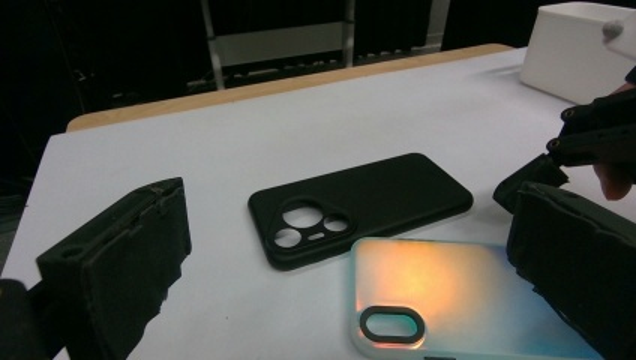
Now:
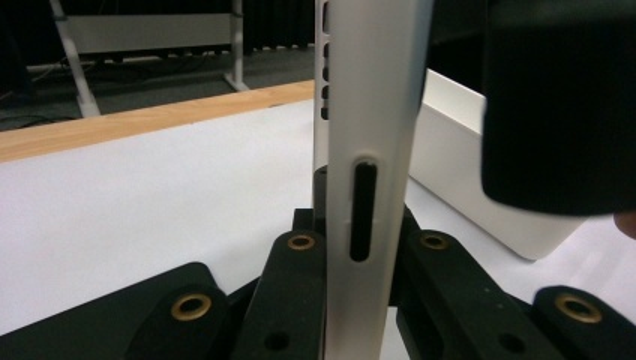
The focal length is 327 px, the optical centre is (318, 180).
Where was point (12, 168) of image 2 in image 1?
[251, 103]
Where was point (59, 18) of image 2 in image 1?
[210, 38]
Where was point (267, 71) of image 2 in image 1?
hidden
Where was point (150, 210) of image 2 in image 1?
[360, 127]
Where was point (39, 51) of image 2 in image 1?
[191, 70]
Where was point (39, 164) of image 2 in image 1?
[267, 100]
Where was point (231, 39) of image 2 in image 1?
[343, 45]
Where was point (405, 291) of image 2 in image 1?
on the gripper
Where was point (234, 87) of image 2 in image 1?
hidden
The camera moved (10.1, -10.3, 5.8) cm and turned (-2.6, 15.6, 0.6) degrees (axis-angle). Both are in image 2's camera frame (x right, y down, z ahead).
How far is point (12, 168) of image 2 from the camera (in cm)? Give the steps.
Match in image 1: (251, 103)
Lens distortion: small
With the camera's turn undone = (251, 103) rotated by (2.6, -15.6, -0.6) degrees = (147, 80)
Disparity in x = 147 - 12 = 135 px
Pixels from centre = 147 - 318 = -171 px
Depth = (focal length × move right - pixels from centre × move ahead) / disparity = (327 × 10.1 - (-171) × 5.8) / 135 = (3302.7 - (-991.8)) / 135 = 4294.5 / 135 = 31.8 cm
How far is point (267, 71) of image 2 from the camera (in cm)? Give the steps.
Match in image 1: hidden, so can't triangulate
Estimated depth ≈ 218.2 cm
